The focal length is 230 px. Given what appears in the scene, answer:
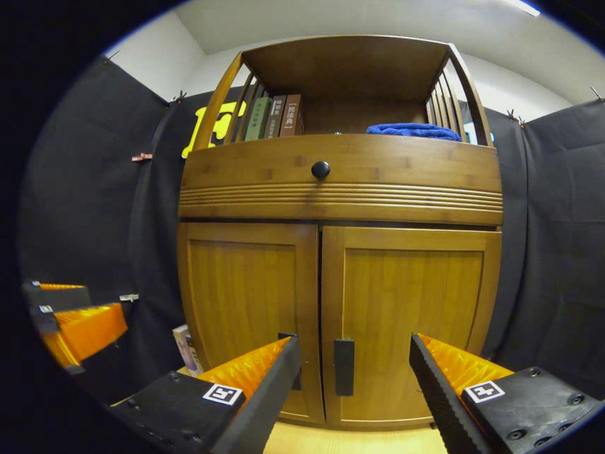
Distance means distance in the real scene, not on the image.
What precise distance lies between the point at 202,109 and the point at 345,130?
682 mm

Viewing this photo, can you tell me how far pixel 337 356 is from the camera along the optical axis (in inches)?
10.36

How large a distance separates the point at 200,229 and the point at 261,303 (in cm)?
16.9

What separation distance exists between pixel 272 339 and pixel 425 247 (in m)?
0.284

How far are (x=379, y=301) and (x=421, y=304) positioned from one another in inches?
2.39

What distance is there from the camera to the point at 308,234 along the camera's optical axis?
0.313 metres

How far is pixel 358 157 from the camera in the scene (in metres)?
0.304

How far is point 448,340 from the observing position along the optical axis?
24.9 centimetres

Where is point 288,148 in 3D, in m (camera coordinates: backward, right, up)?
(-0.333, -0.026, 0.136)

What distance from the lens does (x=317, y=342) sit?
0.306 meters

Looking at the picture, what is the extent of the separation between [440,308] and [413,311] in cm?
4.2

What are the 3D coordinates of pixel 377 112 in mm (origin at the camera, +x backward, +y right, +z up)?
(-663, 235, 455)

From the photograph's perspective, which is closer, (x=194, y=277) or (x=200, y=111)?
(x=194, y=277)

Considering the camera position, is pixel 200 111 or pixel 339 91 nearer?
pixel 339 91

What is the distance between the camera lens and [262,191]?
1.093 ft

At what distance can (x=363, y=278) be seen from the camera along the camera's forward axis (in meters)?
0.289

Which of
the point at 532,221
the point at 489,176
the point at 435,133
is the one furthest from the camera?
the point at 532,221

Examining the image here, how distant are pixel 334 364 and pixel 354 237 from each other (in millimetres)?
209

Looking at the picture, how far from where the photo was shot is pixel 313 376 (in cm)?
31.0

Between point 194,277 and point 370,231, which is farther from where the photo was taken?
point 194,277

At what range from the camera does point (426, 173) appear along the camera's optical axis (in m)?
0.276

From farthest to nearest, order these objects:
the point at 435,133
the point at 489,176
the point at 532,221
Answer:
the point at 532,221 > the point at 435,133 > the point at 489,176

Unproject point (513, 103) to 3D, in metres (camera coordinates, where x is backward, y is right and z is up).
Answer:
(-0.696, 1.162, 0.886)
